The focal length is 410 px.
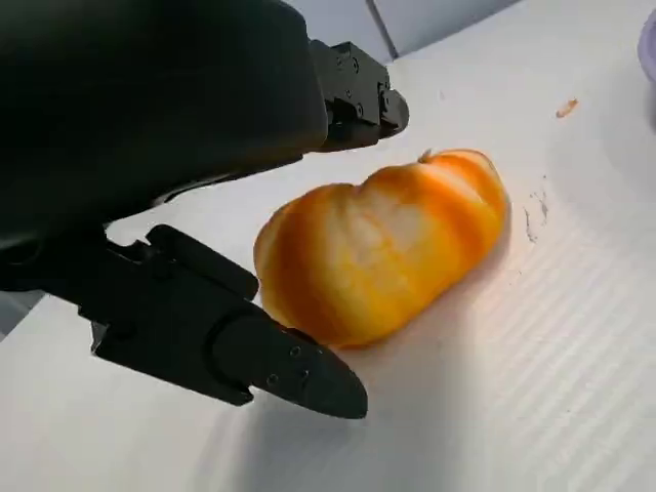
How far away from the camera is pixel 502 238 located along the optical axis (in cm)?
17.5

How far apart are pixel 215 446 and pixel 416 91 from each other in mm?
319

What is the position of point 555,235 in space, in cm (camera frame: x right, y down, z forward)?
(8.9, -0.5, 16.1)

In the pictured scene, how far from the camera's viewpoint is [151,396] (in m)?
0.230

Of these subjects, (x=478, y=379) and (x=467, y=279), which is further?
(x=467, y=279)

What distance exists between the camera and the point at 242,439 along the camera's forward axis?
168 millimetres

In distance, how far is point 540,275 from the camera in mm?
150

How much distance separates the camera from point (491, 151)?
22.9cm

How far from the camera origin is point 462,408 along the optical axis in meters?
0.128

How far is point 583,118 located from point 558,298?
121mm

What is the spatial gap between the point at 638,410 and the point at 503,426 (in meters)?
0.034

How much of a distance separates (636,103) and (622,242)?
0.323 ft

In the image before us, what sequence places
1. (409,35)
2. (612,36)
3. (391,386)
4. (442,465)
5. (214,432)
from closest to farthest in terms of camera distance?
(442,465) < (391,386) < (214,432) < (612,36) < (409,35)

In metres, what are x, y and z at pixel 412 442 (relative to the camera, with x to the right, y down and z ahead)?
(0.025, 0.062, 0.128)

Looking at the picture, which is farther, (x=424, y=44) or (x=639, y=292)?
(x=424, y=44)

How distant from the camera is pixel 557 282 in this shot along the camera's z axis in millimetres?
144

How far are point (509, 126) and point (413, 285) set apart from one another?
0.476ft

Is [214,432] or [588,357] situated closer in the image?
[588,357]

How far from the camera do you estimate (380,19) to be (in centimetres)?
40.6

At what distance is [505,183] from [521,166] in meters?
0.014

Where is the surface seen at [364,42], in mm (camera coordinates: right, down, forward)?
(32, -217, 423)

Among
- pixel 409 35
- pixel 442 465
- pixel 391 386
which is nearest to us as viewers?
pixel 442 465

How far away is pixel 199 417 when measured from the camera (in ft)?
0.633
